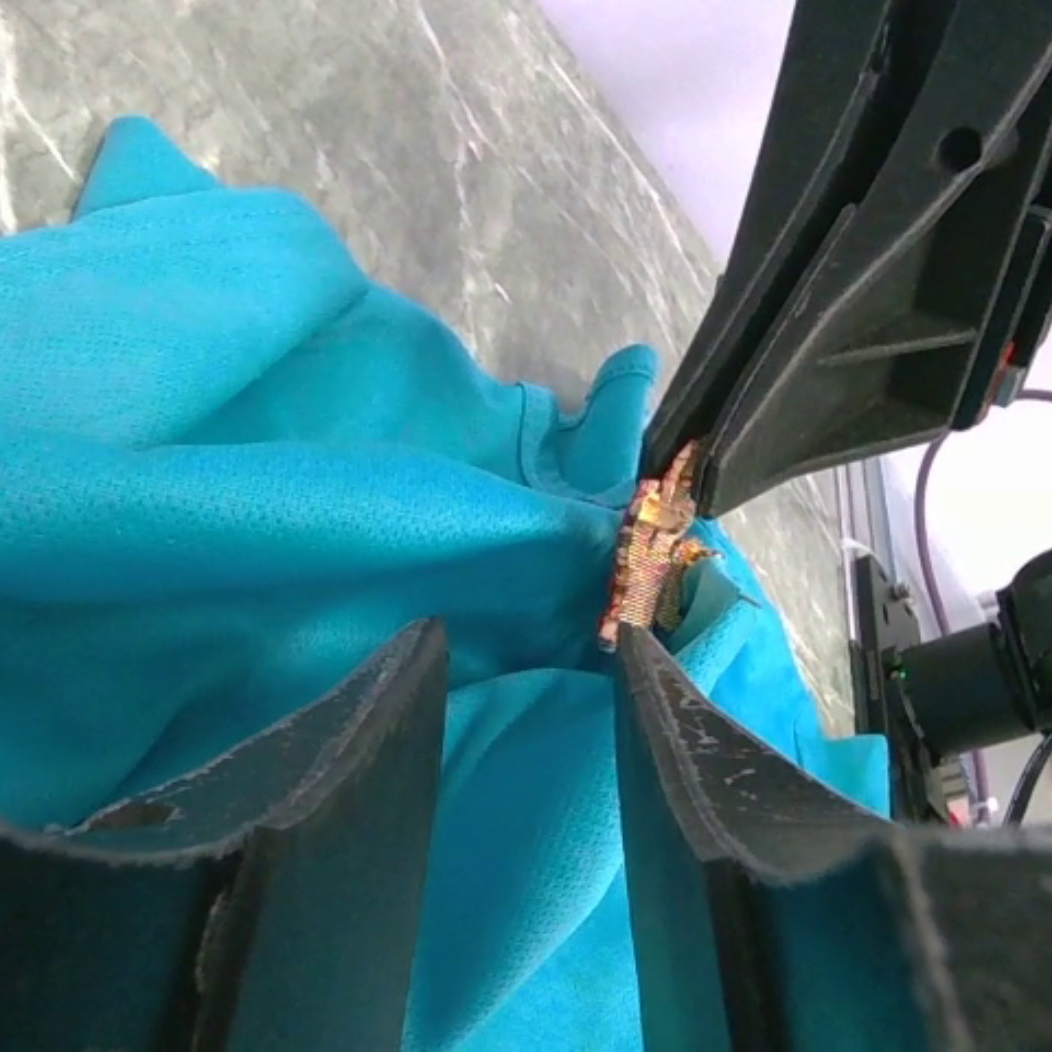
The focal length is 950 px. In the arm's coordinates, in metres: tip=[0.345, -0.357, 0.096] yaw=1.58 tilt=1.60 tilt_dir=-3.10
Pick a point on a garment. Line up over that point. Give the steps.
Garment: at (147, 393)
Spot straight below the gripper: (236, 791)
Gap right in the picture ≈ -0.053 m
Gap up in the picture ≈ 0.056 m
Picture right, in the arm's axes = (cos(yaw), sin(yaw)) = (cos(1.58), sin(1.58)) = (-0.009, 1.000)
Picture up, in the arm's axes = (-sin(yaw), cos(yaw)) = (-1.000, -0.009)
Move = gap right * picture right + gap up * picture up = -0.053 * (-0.009, 1.000) + 0.056 * (-1.000, -0.009) = (-0.056, -0.054) m
Target = tip + move = (0.345, -0.357) + (-0.056, -0.054) = (0.289, -0.411) m
Length of the move = sqrt((-0.056)^2 + (-0.054)^2) = 0.078 m
Lined up before moving (within 0.02 m)? 0.078 >= 0.02, so no
